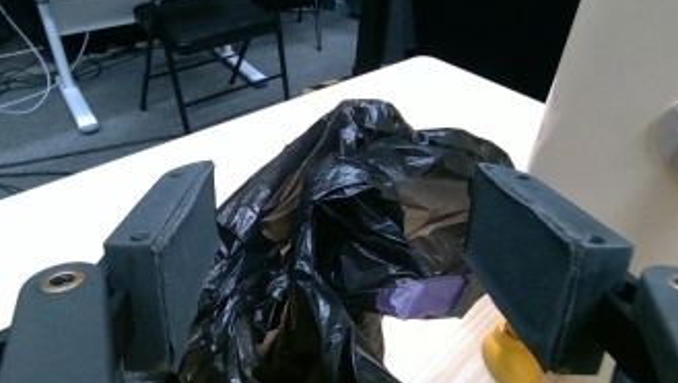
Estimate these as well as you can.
Question: The bin wall at <631, 58> is less than 10 cm from camera, true?
Answer: No

Question: I'm trying to tell which is farther from the camera, point <536, 27> or the bag at <332, 225>.
Answer: Point <536, 27>

Question: Estimate how far from the lens point <394, 66> is.
Answer: 73.5 cm

Question: Say the depth of point <460, 120>.
Answer: 61.4 cm

Question: How distant is the bin wall at <631, 58> from point <409, 204>?
Answer: 9.7 cm

Question: I'd like the distance from the camera to point <167, 5>.
Answer: 151.2 cm

Question: Depth reading at point <409, 204>?
Answer: 16.2 cm

Question: Tell me how far it is between the bag at <332, 225> and point <394, 66>.
Answer: 63.6 cm

